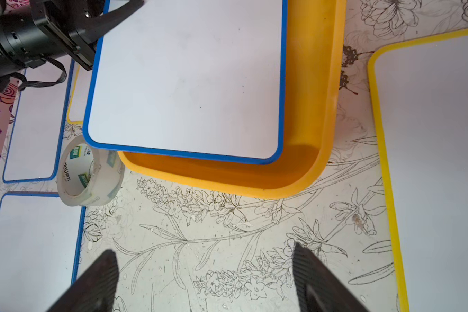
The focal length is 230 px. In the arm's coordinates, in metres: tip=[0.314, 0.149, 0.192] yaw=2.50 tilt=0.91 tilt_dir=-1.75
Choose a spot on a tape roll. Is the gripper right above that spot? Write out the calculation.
Tape roll: pixel (82, 167)
Going straight down, the gripper lands at: (291, 234)
Offset right in the image ≈ -0.335 m
Offset up in the image ≈ 0.088 m
Image right, in the arm's axes = (cos(yaw), sin(yaw)) = (cos(2.50), sin(2.50)) = (-0.801, 0.598)
Image up, in the arm's axes = (-sin(yaw), cos(yaw)) = (-0.598, -0.801)
Move = offset right × image right + offset up × image up = -0.335 × (-0.801, 0.598) + 0.088 × (-0.598, -0.801) = (0.216, -0.271) m
Goal = tip + move = (0.314, 0.149) + (0.216, -0.271) = (0.530, -0.122) m
Length of the move = √(0.216² + (-0.271)²) = 0.347 m
Lined up (within 0.02 m)? 0.347 ≥ 0.02, so no
